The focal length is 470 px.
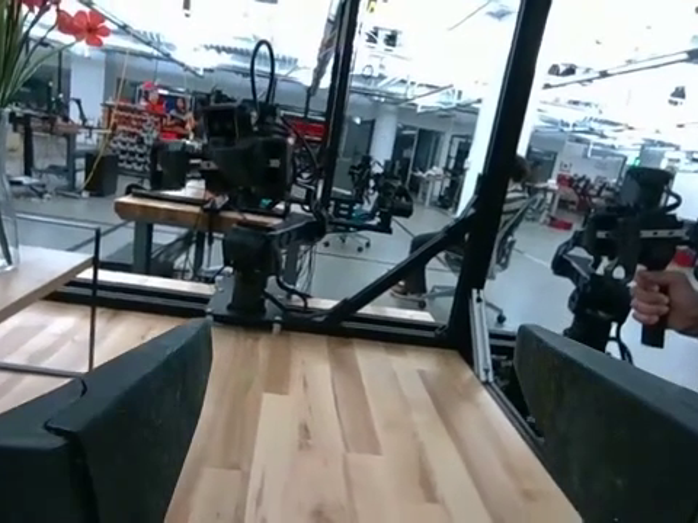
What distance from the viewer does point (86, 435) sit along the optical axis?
59mm

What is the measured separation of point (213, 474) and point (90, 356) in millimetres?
235

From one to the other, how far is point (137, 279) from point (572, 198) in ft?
15.390

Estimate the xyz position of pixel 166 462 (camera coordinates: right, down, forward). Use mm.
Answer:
(-33, 36, 83)

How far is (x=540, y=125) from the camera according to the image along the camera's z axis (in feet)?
15.427

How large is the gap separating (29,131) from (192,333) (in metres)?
5.954

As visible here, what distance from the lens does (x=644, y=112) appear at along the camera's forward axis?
4463mm

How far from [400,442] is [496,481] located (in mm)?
105

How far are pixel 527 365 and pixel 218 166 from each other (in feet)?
1.749

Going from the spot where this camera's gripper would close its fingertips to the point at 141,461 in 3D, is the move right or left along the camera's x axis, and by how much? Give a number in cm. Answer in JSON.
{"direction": "left", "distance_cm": 3.9}

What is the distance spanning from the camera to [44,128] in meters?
4.821

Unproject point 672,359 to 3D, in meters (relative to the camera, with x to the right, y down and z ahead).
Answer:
(2.328, 0.709, 3.458)

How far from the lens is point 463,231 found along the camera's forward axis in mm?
764

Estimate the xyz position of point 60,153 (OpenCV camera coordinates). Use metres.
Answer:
(-3.102, -1.164, 4.902)

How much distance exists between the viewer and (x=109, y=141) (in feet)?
15.904

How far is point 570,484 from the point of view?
89mm

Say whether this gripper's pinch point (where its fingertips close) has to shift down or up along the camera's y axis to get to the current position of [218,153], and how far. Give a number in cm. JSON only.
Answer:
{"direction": "up", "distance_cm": 15.3}

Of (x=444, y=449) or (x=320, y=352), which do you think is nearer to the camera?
(x=444, y=449)

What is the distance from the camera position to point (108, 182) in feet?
16.538

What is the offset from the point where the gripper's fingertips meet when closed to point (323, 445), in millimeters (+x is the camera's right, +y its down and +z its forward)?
(-33, 175, 385)

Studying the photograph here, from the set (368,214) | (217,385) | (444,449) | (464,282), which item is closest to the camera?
(444,449)

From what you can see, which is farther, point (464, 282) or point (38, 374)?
point (464, 282)

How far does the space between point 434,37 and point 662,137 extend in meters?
2.315

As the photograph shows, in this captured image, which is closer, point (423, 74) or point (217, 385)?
point (217, 385)

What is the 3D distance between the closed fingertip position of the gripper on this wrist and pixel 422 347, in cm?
71.3

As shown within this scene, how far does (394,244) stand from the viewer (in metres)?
4.315

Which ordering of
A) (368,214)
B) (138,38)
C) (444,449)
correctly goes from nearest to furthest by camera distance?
(444,449) < (368,214) < (138,38)
